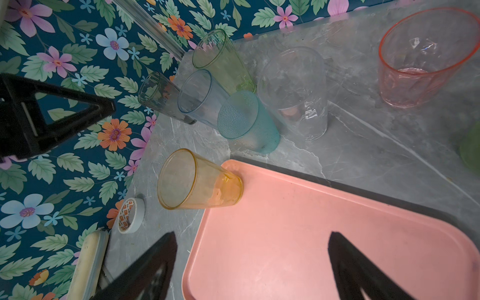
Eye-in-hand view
Tell me whether the tray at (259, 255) or the teal tumbler at (245, 122) is closer to the end effector's fingertips.
A. the teal tumbler B. the tray
=> A
How far does the hand need to go straight ahead to be even with the tall green tumbler at (219, 59)?
A. 0.14 m B. 0.27 m
=> B
The tall green tumbler at (219, 59), relative to the gripper: left side or right side?
A. left B. right
=> A
In the tool frame, what's the up/down move from the current aim to the tall green tumbler at (219, 59)?
A. down by 0.08 m B. up by 0.08 m
=> B
